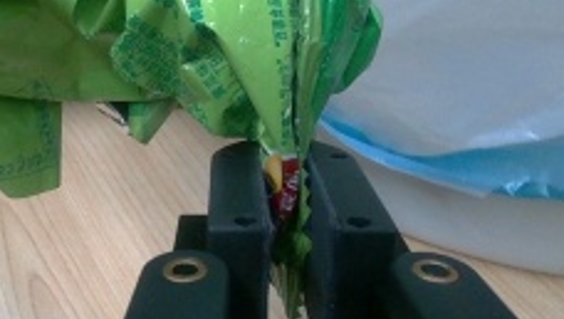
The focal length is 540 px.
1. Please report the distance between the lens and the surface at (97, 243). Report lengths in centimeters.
25.6
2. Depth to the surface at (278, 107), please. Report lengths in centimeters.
9.1
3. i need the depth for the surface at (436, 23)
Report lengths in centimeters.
16.0
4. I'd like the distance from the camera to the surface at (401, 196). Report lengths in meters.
0.247
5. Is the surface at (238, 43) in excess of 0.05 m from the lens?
yep
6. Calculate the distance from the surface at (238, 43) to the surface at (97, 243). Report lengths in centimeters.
19.7
